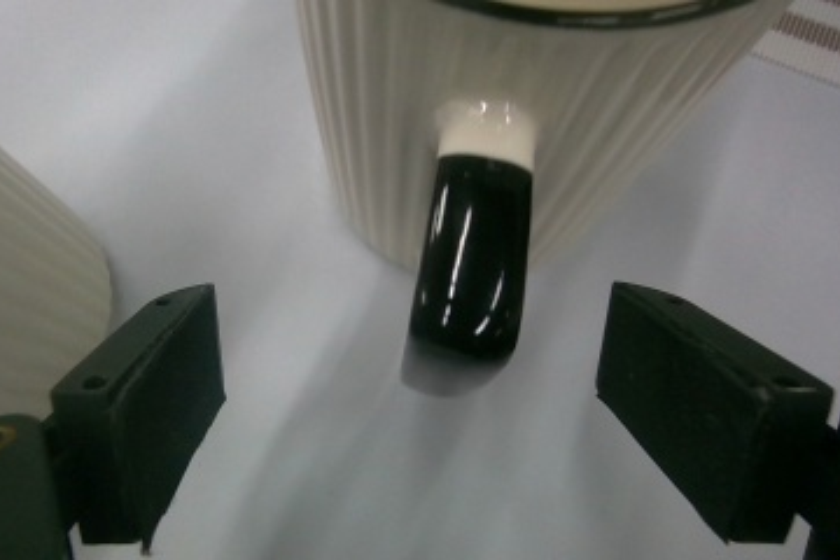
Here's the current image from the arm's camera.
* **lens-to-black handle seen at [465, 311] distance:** 7 cm
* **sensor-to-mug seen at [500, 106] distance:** 7 cm
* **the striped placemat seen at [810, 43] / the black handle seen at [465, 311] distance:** 21 cm
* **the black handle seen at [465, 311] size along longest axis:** 3 cm
